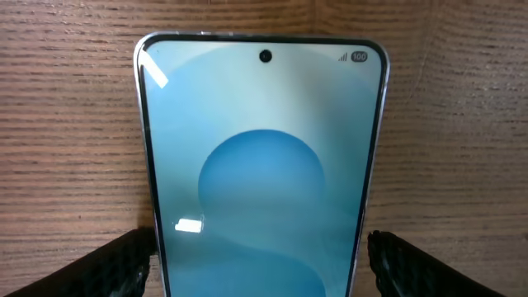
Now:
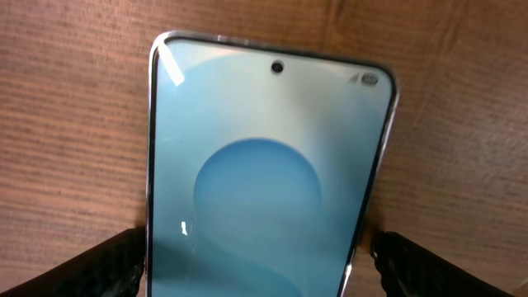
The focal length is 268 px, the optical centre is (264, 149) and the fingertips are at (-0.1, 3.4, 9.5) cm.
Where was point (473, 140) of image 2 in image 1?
[475, 90]
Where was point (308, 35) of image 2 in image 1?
[298, 14]
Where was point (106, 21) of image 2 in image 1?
[91, 36]
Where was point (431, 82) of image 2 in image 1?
[427, 40]
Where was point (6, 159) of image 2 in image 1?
[19, 195]
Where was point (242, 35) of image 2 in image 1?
[230, 26]
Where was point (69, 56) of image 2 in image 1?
[60, 80]
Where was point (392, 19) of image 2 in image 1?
out of view
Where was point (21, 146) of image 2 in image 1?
[31, 179]
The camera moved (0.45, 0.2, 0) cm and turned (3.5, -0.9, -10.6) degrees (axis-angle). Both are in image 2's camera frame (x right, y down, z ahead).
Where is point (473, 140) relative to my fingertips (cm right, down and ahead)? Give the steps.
Same point in image 1: (475, 90)
Lens distortion: small
Without the rotation = (475, 90) rotated by (-3.5, 0.9, 10.6) degrees = (486, 146)
Parallax in x = 486 - 473 = 13 px
Pixels from centre = 486 - 264 = 222 px
Depth = (focal length * move right - pixels from centre * move ahead) / parallax = (268 * 0.45 - 222 * 0) / 13 = (120.6 - 0) / 13 = 120.6 / 13 = 9.3 cm
Right of the camera = (x - centre x) * depth / focal length = (473 - 264) * 9.3 / 268 = 7.3 cm
Down from the camera = (y - centre y) * depth / focal length = (140 - 149) * 9.3 / 268 = -0.3 cm
From the fingertips = (right, down, depth) - fingertips = (7.3, -0.3, 9.3) - (-0.1, 3.4, 9.5) = (7.4, -3.7, -0.2) cm
Is that point where the fingertips would close? no
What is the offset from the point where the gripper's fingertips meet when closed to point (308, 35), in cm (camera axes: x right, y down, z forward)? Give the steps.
Same point in image 1: (298, 14)
Lens distortion: small
Without the rotation = (298, 14) rotated by (-3.5, 0.9, 10.6) degrees = (323, 42)
Parallax in x = 323 - 308 = 15 px
Pixels from centre = 323 - 264 = 59 px
Depth = (focal length * move right - pixels from centre * move ahead) / parallax = (268 * 0.45 - 59 * 0) / 15 = (120.6 - 0) / 15 = 120.6 / 15 = 8.0 cm
Right of the camera = (x - centre x) * depth / focal length = (308 - 264) * 8.0 / 268 = 1.3 cm
Down from the camera = (y - centre y) * depth / focal length = (35 - 149) * 8.0 / 268 = -3.4 cm
From the fingertips = (right, down, depth) - fingertips = (1.3, -3.4, 8.0) - (-0.1, 3.4, 9.5) = (1.4, -6.8, -1.5) cm
Is that point where the fingertips would close? no
